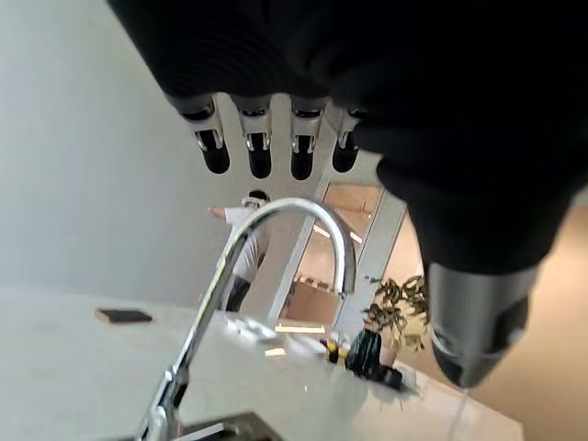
The camera is separated from point (492,326) by 7.3 centimetres.
Point (375,345) sits 92.9 centimetres from the camera.
Between point (297,411) and point (434,240), the one that comes first in depth is point (434,240).
Along the optical axis, point (366,356) lies beyond point (466,360) by 83.4 centimetres.
